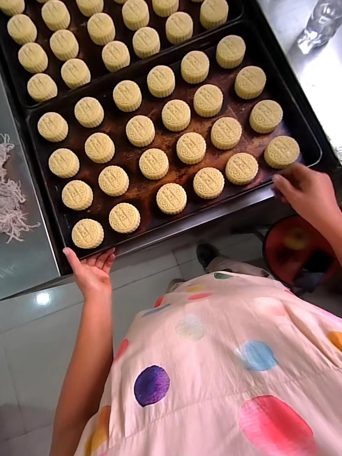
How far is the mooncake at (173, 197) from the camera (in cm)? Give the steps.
Endpoints: (171, 183), (171, 215)
Actual size ≈ 7.2 cm
Size in pixels = 215 - 183 = 32 px
Focal length ≈ 220 px
Depth = focal length · actual size / size in pixels = 220 · 7.2 / 32 = 49.5 cm
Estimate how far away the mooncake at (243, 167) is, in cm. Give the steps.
Endpoints: (225, 169), (258, 169)
Actual size ≈ 7.4 cm
Size in pixels = 258 - 225 = 33 px
Depth = focal length · actual size / size in pixels = 220 · 7.4 / 33 = 49.3 cm
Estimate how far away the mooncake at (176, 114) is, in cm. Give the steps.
Endpoints: (176, 99), (176, 132)
Actual size ≈ 7.8 cm
Size in pixels = 132 - 99 = 33 px
Depth = focal length · actual size / size in pixels = 220 · 7.8 / 33 = 52.0 cm
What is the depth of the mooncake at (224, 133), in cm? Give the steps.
Endpoints: (226, 116), (226, 150)
Actual size ≈ 7.6 cm
Size in pixels = 150 - 116 = 34 px
Depth = focal length · actual size / size in pixels = 220 · 7.6 / 34 = 49.2 cm
